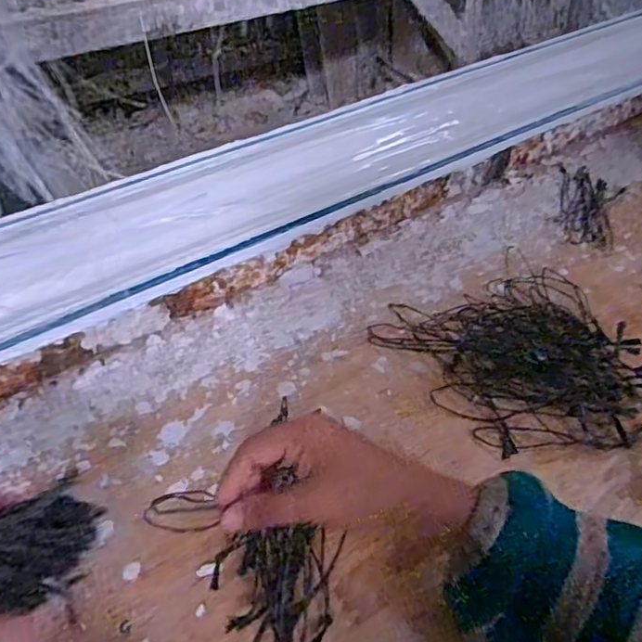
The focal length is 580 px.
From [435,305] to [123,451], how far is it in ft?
1.008

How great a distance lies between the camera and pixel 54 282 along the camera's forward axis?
554 millimetres

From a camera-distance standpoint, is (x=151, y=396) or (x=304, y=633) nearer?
(x=304, y=633)

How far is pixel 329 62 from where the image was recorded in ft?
8.204

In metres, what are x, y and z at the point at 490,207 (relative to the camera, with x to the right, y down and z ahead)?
(0.208, -0.140, 0.673)

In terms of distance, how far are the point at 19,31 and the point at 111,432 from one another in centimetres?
109.2

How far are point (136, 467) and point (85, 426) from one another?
64mm

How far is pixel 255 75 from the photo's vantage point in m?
2.541

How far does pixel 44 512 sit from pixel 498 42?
2.399 m

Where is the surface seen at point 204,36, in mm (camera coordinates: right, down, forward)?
(-470, -1182, 2368)

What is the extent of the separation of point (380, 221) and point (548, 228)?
0.198 metres

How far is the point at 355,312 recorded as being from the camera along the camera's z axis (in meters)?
0.577

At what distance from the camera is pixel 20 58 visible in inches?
48.98

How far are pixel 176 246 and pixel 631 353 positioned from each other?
437 millimetres

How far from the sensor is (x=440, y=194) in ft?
2.173

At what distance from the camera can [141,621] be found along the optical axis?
41.3 cm

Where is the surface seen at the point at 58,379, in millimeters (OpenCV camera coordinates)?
(-226, 49, 547)

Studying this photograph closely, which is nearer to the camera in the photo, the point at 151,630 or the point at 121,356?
the point at 151,630

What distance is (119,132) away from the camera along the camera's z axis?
2383mm

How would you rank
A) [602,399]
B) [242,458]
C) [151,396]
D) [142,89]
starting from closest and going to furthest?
1. [242,458]
2. [602,399]
3. [151,396]
4. [142,89]

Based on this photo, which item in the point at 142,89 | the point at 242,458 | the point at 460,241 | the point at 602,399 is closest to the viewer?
the point at 242,458

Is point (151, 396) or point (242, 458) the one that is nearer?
point (242, 458)

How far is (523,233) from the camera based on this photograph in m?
0.642
